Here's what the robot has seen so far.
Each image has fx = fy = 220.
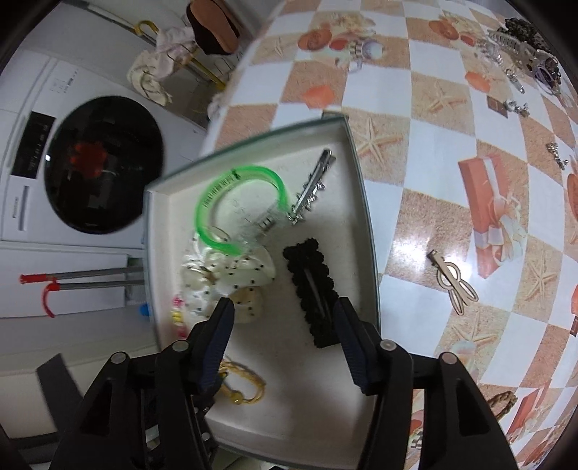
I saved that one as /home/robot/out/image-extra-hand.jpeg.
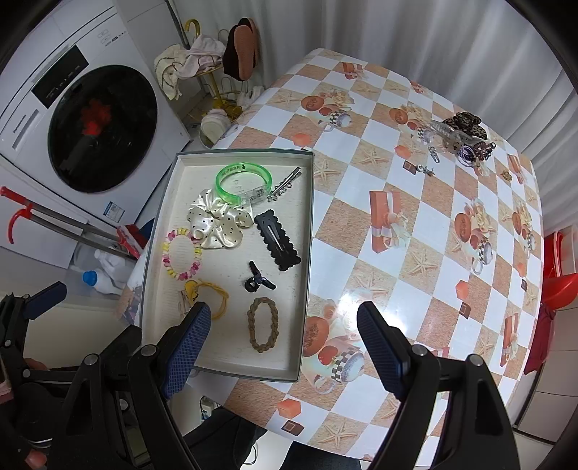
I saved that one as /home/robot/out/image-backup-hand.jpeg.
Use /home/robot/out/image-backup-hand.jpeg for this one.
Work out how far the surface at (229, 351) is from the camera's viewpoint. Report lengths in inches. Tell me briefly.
9.9 in from the camera.
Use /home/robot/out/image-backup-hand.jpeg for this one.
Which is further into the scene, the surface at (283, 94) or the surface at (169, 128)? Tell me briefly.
The farther one is the surface at (169, 128).
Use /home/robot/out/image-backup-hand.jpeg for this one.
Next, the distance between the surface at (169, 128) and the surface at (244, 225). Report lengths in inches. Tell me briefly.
My estimate is 35.2 in.
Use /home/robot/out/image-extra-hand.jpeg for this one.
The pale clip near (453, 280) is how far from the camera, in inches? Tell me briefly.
Estimated at 4.9 in.
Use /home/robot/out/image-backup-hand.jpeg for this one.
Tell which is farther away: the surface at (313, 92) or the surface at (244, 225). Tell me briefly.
The surface at (313, 92) is more distant.
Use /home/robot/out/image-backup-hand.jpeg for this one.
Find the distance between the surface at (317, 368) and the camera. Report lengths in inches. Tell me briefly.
9.6 in from the camera.
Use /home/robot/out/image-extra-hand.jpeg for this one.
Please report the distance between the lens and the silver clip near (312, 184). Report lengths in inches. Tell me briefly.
Maybe 6.4 in.
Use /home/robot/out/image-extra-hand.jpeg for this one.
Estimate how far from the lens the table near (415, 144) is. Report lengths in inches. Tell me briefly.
It's roughly 5.5 in from the lens.
